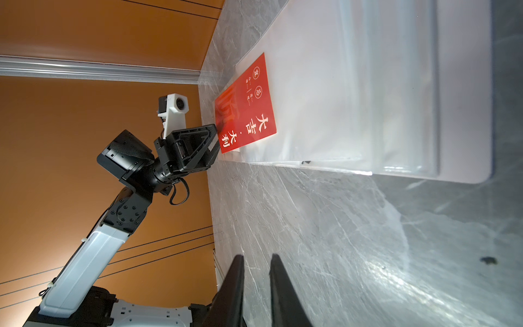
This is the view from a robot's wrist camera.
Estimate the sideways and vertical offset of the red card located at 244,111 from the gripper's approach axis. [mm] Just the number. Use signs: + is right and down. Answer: -20, -26
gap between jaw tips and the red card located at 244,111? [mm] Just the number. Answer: 211
